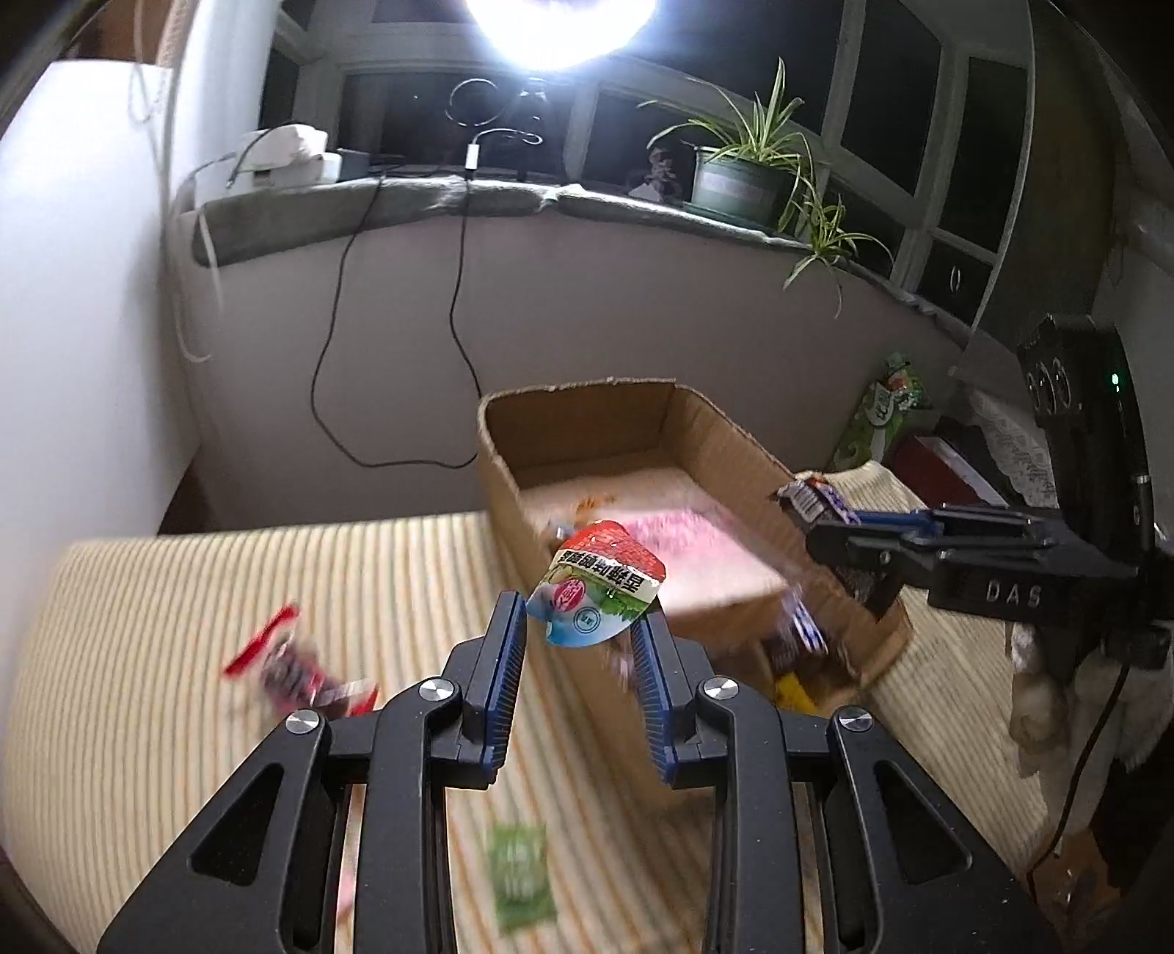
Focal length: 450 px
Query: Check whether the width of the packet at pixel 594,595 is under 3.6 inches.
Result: yes
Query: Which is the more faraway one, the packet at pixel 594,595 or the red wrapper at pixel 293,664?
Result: Probably the red wrapper.
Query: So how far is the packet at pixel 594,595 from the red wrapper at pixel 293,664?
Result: approx 144 millimeters
